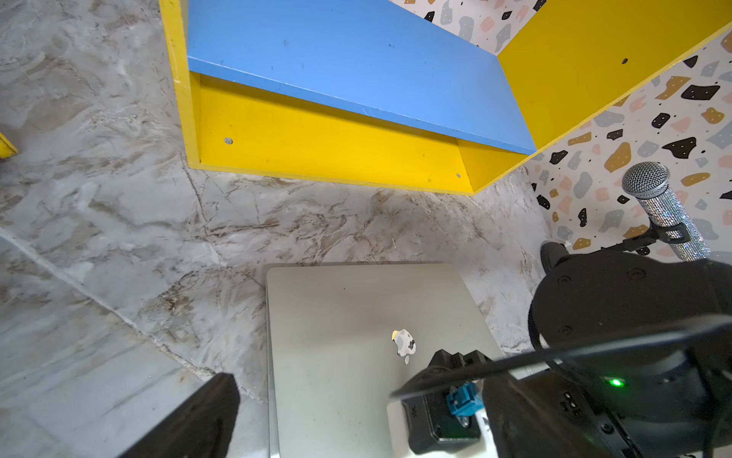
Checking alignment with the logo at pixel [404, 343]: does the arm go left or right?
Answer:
right
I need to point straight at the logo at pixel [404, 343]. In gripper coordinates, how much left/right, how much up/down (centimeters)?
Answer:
right: 5.8 centimetres, down: 19.2 centimetres
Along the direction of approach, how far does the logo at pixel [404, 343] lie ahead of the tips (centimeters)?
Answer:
19.0 centimetres
